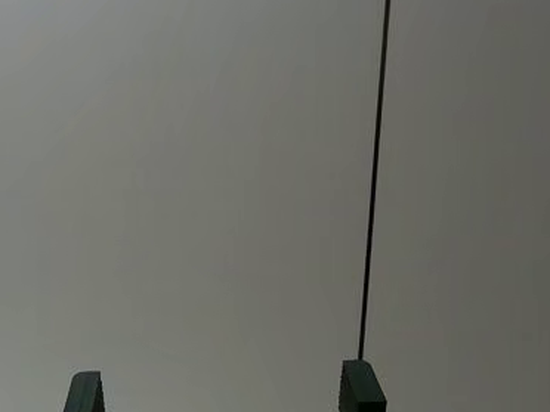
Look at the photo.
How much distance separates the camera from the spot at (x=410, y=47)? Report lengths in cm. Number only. 48.4
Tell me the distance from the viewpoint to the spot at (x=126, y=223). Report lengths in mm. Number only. 529
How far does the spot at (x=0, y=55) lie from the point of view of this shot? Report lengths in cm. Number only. 51.8
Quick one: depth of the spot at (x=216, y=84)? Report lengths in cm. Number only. 50.4
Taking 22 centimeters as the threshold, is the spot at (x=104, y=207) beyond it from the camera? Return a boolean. True
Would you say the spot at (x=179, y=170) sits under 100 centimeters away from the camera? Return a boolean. True
